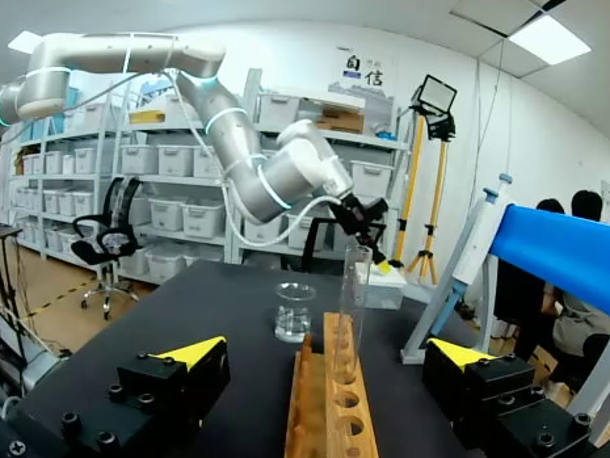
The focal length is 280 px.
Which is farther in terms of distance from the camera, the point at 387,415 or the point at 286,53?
the point at 286,53

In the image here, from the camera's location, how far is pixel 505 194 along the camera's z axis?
27.0 cm

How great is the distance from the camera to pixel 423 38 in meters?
2.050

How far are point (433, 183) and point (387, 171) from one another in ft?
2.552

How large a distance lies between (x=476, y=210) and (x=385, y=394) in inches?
11.14

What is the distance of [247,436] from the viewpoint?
22.2 centimetres

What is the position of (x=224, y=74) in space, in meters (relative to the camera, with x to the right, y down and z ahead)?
(-0.792, -1.491, 2.293)

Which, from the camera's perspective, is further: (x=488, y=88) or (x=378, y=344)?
(x=488, y=88)

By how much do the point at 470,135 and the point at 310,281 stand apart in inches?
94.43

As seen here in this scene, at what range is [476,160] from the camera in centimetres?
217.9

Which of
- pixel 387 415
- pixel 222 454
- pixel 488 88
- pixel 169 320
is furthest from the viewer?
pixel 488 88

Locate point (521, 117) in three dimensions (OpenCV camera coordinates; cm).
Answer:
(228.0, -126.3, 212.3)

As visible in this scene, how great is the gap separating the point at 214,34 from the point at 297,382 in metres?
3.054

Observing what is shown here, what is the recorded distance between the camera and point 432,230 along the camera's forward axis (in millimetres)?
1926

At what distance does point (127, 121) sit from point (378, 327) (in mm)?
2576

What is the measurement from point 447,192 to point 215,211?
2009mm

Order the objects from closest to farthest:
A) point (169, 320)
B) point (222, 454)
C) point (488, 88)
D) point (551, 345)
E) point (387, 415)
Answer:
point (222, 454) < point (387, 415) < point (169, 320) < point (551, 345) < point (488, 88)

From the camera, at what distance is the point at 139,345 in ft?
1.099

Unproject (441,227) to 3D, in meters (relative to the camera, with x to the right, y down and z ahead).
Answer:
(1.264, -0.025, 2.356)

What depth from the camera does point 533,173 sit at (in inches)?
86.79

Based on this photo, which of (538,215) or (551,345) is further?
(551,345)

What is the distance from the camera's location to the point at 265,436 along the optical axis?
0.225m

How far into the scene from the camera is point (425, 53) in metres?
2.112
